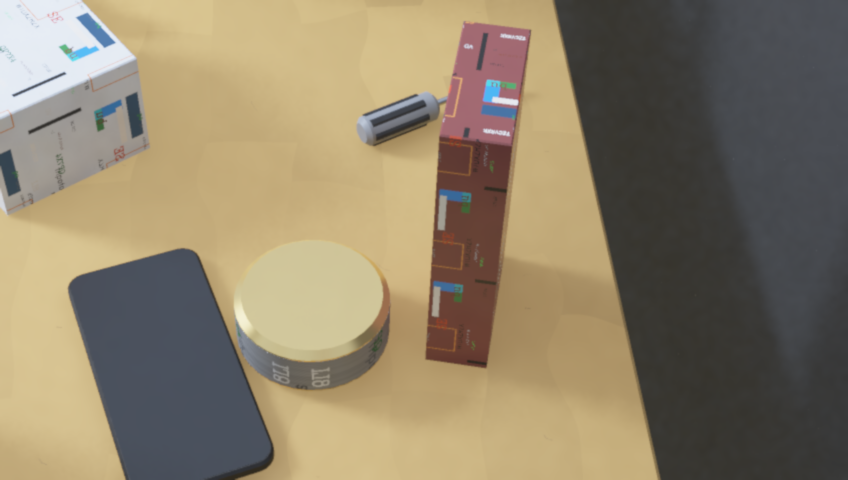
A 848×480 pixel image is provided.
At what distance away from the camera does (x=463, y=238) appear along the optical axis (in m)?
0.712

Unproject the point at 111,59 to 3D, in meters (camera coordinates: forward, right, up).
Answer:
(0.835, -0.183, 0.106)

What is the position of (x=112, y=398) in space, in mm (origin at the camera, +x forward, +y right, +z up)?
(758, -165, -84)

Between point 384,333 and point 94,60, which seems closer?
point 384,333

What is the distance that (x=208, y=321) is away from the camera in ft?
2.605

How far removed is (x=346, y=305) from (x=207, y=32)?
285mm

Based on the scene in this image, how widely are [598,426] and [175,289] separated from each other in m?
0.249

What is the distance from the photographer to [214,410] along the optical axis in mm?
755

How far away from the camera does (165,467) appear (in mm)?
731

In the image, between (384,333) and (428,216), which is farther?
(428,216)

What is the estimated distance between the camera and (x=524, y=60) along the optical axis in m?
0.699

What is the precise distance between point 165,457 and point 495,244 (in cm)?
20.2

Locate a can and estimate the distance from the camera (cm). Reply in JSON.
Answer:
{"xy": [312, 315], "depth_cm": 76.6}

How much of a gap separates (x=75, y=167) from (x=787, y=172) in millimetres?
428

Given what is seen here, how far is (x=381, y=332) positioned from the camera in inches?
30.36

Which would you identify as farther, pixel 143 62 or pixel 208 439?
pixel 143 62

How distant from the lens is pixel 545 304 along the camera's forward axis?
0.822 metres

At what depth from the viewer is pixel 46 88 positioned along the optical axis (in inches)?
32.17

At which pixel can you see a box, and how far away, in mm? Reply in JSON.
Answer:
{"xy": [474, 190], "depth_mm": 686}
